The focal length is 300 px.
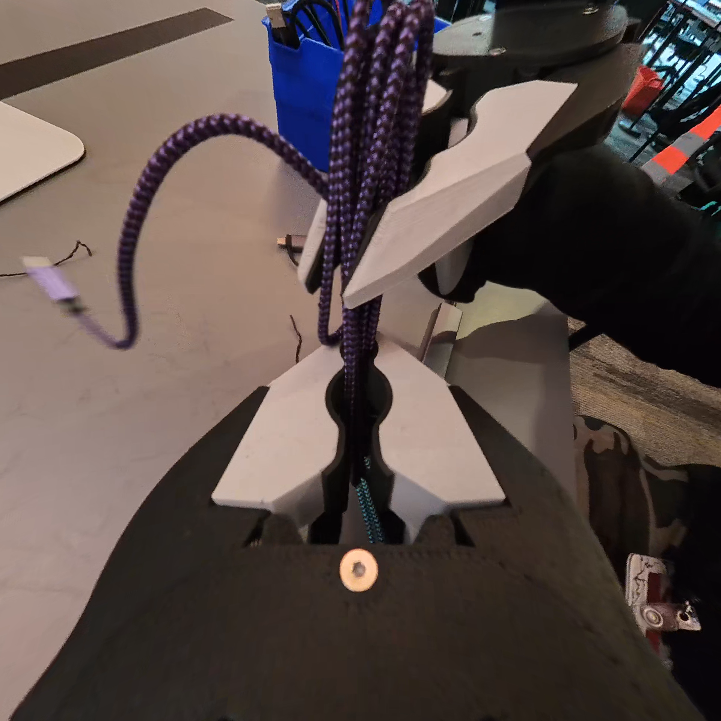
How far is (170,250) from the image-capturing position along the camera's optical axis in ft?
0.78

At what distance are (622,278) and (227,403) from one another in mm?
279

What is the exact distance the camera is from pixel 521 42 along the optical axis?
111mm

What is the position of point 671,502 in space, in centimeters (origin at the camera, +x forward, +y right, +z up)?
(26.1, 26.8, -12.2)

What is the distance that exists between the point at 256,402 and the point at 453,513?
60 millimetres

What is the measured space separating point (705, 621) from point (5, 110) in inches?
25.03

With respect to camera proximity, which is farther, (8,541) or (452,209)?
(8,541)

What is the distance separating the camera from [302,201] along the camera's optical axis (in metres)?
0.30

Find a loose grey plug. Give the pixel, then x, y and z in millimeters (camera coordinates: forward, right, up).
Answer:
(293, 240), at (264, -58, 105)

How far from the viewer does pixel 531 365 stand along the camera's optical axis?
266mm

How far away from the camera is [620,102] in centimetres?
8.8

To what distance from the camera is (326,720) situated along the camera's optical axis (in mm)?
36

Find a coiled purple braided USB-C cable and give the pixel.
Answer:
(374, 128)

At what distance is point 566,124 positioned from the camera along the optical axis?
3.36 inches

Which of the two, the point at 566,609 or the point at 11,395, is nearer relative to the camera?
the point at 566,609

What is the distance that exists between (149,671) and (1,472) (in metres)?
0.19

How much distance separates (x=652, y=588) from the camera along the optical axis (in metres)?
0.20

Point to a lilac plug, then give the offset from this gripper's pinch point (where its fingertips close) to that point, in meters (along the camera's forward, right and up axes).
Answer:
(50,281), offset (0.051, -0.208, 0.038)

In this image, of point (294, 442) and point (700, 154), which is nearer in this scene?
point (294, 442)

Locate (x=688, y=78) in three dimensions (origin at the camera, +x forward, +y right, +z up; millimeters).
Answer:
(3015, 3273, 2809)
